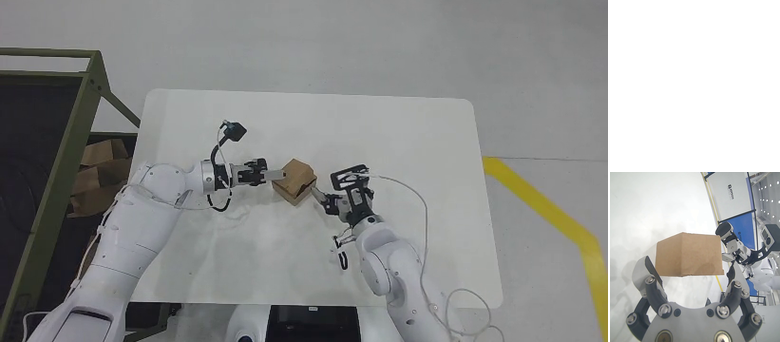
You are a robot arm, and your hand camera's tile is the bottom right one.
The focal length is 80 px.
* **the carton at (687, 252)_width:** 0.08 metres.
* **distance camera to the carton at (687, 252):** 0.14 metres.
* **the carton at (687, 252) estimated length:** 0.15 metres.
